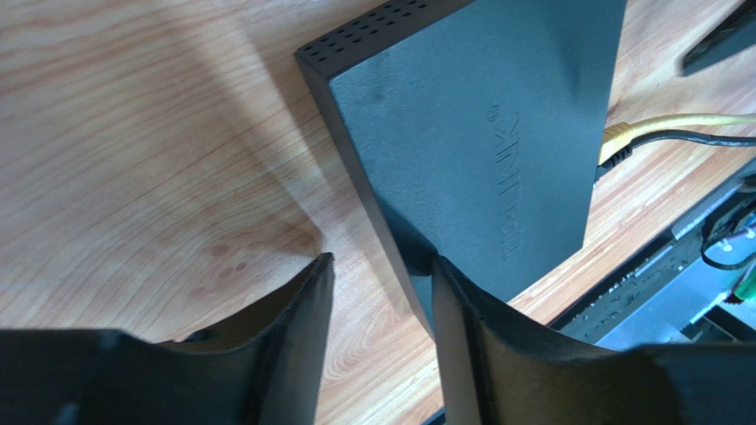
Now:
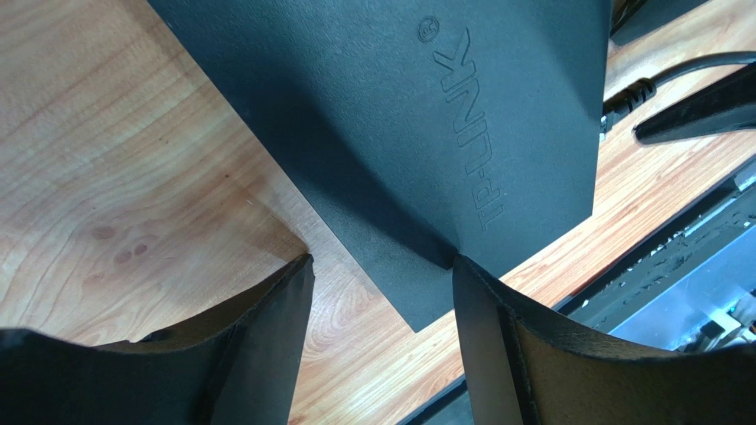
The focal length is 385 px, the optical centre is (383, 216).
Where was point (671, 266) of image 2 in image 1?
[623, 303]
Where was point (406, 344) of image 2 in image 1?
[413, 367]
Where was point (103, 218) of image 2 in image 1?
[224, 237]
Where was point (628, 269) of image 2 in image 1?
[591, 304]
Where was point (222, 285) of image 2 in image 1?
hidden
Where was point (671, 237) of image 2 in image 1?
[624, 277]
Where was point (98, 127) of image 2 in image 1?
[248, 164]
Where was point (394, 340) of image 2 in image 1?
[405, 362]
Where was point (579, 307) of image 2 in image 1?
hidden
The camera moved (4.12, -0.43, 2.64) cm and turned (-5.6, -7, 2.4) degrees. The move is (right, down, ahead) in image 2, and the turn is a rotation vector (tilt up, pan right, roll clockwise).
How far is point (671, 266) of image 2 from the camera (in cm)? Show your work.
Match in image 1: (623, 303)
Lens distortion: small
Corrected for the turn = (623, 303) rotated by (5.6, 7, -2.4) degrees = (692, 258)
Parallax in x = 692 - 671 = 21 px
Pixels from centre = 692 - 383 = 309 px
Depth = (focal length · move right - pixels from centre · move ahead) / parallax = (385 · 4.12 - 309 · 2.64) / 21 = (1586.2 - 815.76) / 21 = 770.44 / 21 = 36.7 cm
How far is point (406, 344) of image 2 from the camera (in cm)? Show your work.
Match in image 1: (413, 367)
Lens distortion: small
Corrected for the turn = (413, 367) rotated by (5.6, 7, -2.4) degrees = (465, 325)
Parallax in x = 465 - 406 = 59 px
Pixels from centre = 465 - 383 = 82 px
Depth = (focal length · move right - pixels from centre · move ahead) / parallax = (385 · 4.12 - 82 · 2.64) / 59 = (1586.2 - 216.48) / 59 = 1369.72 / 59 = 23.2 cm
